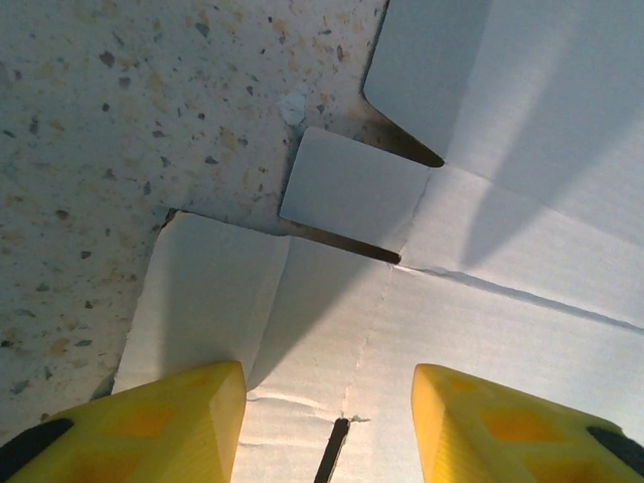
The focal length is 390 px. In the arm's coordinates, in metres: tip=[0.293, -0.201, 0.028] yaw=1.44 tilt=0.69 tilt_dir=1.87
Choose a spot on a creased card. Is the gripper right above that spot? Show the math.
Creased card: at (483, 312)
Where the gripper would land: (307, 369)
Error right in the picture ≈ 0.052 m
Error up in the picture ≈ 0.008 m
Picture right, in the arm's axes = (cos(yaw), sin(yaw)) = (cos(1.44), sin(1.44)) = (0.130, 0.991)
Picture up, in the arm's axes = (-sin(yaw), cos(yaw)) = (-0.991, 0.130)
Move = error right × picture right + error up × picture up = 0.052 × (0.130, 0.991) + 0.008 × (-0.991, 0.130) = (-0.001, 0.053) m
Target = tip + move = (0.293, -0.201) + (-0.001, 0.053) = (0.292, -0.148) m
Distance to move = √((-0.001)² + 0.053²) = 0.053 m
Lined up (within 0.02 m)? 0.053 ≥ 0.02, so no
